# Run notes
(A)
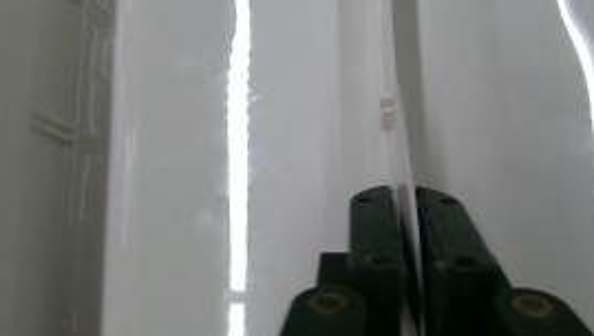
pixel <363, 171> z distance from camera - 8.7 inches
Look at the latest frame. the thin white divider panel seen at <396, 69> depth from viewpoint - 8.9 inches
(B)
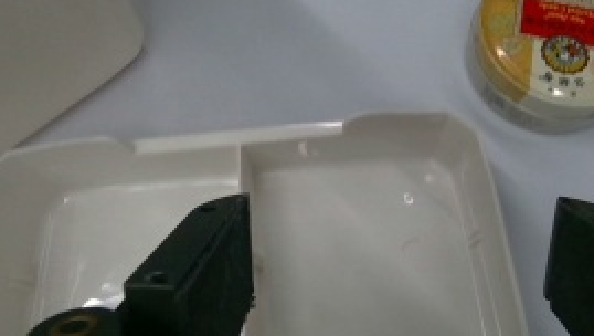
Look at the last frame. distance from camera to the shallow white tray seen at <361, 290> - 6.7 inches
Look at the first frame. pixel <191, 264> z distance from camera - 8.9 inches
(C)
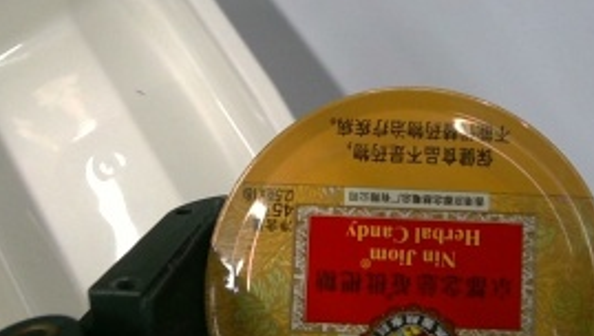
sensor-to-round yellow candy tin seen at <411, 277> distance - 3.0 inches
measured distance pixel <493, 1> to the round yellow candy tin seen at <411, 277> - 10.7 inches
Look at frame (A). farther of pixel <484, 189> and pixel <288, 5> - pixel <288, 5>
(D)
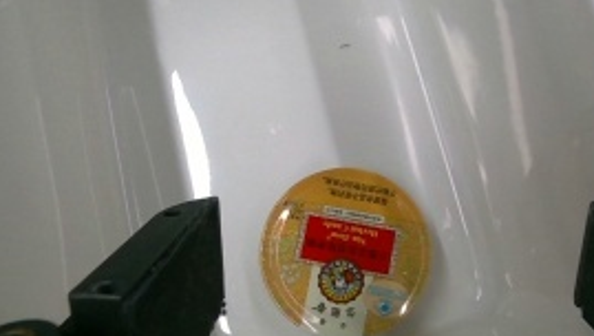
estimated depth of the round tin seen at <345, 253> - 8.1 inches
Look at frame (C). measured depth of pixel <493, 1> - 11.6 inches
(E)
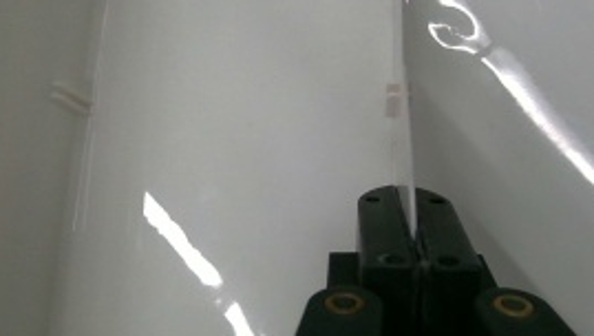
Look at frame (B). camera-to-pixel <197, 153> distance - 7.6 inches
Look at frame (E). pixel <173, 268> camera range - 6.5 inches
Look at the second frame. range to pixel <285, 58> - 8.2 inches
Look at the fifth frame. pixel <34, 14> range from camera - 6.2 inches
